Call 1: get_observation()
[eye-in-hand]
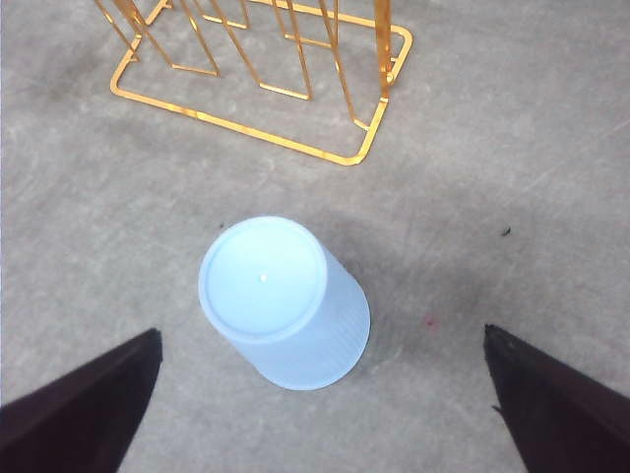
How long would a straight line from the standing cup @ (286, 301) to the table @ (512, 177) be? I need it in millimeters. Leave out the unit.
200
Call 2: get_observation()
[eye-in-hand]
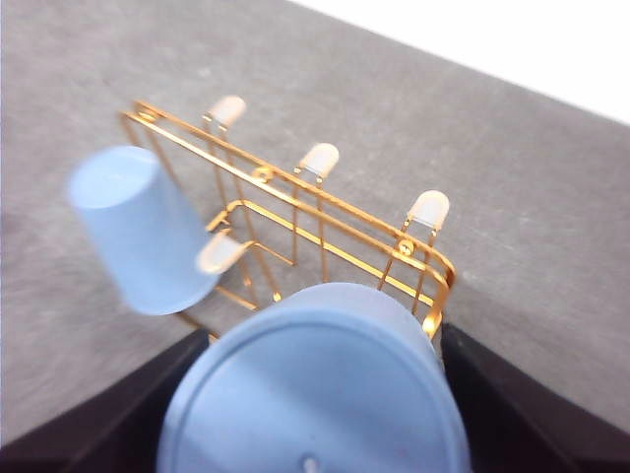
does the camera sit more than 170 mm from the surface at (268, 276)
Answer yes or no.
yes
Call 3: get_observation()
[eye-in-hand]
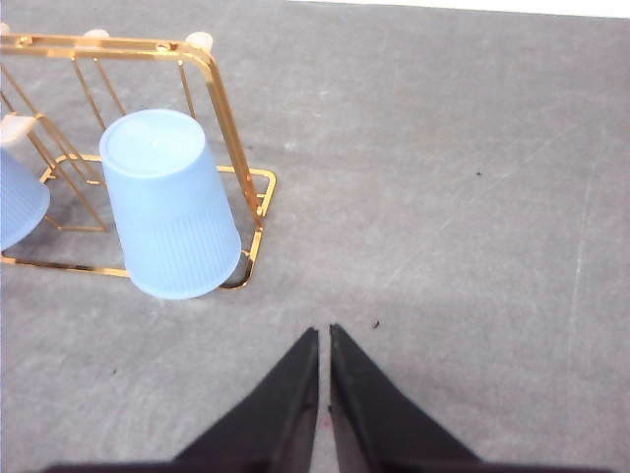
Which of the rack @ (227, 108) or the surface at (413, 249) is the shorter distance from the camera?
rack @ (227, 108)
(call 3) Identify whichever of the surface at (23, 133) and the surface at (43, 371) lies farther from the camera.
surface at (43, 371)
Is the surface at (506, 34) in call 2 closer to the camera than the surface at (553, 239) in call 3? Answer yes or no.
no
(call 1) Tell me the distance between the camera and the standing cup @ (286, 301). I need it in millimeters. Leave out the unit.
184
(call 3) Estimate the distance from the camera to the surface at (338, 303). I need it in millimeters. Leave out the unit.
350
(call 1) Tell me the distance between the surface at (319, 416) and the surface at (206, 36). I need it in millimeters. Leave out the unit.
323
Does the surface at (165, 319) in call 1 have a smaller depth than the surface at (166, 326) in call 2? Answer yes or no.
yes
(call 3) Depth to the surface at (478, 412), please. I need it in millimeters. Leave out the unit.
298
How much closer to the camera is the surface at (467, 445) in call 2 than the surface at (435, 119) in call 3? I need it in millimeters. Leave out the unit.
386
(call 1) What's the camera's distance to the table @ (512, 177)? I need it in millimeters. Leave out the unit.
306
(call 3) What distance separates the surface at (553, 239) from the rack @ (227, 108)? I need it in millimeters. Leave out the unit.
280
